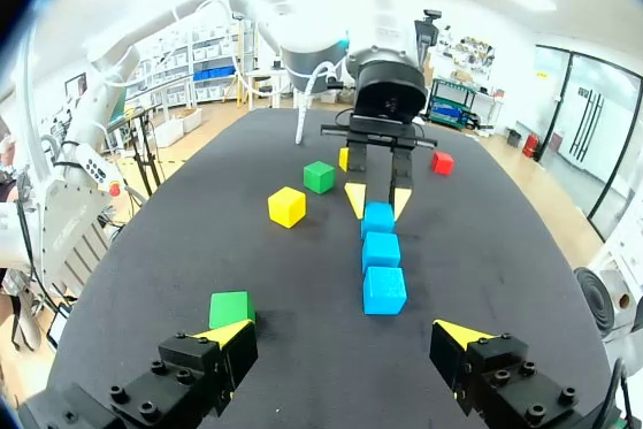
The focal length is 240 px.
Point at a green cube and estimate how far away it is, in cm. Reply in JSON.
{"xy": [318, 173], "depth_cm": 30.2}
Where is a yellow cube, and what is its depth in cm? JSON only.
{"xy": [288, 204], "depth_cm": 24.8}
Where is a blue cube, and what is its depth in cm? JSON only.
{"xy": [384, 290], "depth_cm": 18.6}
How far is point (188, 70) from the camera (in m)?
3.019
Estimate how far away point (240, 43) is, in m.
2.776
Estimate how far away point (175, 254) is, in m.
0.215
